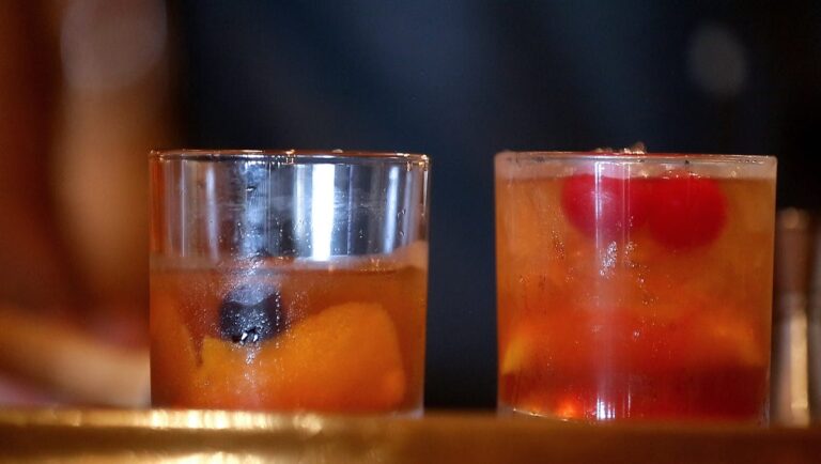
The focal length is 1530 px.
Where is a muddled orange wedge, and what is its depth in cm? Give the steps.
Location: (307, 367)
Opposite edges: (191, 382), (399, 354)
Span in the image = sqrt((399 - 191)**2 + (382 - 354)**2) = 210 px
Real span ~ 6.1 cm
Depth = focal length * real span / span in the image = 1530 * 6.1 / 210 = 44.4 cm
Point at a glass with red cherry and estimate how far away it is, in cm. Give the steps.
Location: (634, 285)
Opposite edges: (497, 253), (769, 315)
Span in the image = sqrt((769 - 497)**2 + (315 - 253)**2) = 279 px
Real span ~ 8.2 cm
Depth = focal length * real span / span in the image = 1530 * 8.2 / 279 = 45.0 cm
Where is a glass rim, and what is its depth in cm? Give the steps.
Location: (638, 156)
Opposite edges: (495, 156), (777, 158)
Span in the image = sqrt((777 - 495)**2 + (158 - 156)**2) = 282 px
Real span ~ 8.3 cm
Depth = focal length * real span / span in the image = 1530 * 8.3 / 282 = 45.0 cm
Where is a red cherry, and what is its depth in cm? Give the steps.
Location: (605, 203)
Opposite edges: (561, 201), (648, 206)
Span in the image = sqrt((648 - 561)**2 + (206 - 201)**2) = 87 px
Real span ~ 2.5 cm
Depth = focal length * real span / span in the image = 1530 * 2.5 / 87 = 44.0 cm
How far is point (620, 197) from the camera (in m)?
0.45
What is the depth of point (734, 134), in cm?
54.9
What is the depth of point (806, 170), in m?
0.55
